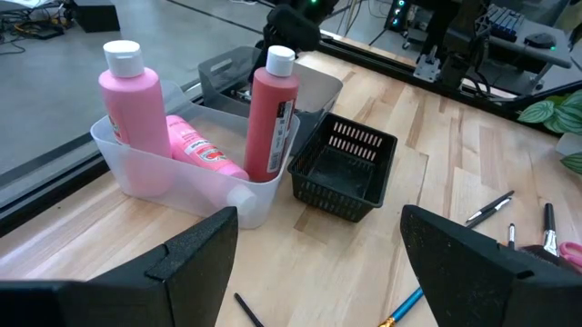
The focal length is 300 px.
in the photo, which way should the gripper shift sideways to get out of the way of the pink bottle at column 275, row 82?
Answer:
right
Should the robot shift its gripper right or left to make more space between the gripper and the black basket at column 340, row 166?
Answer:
left
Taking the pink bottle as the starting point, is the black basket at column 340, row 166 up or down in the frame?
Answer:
down
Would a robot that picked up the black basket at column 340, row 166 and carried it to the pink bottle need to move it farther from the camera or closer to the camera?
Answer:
closer
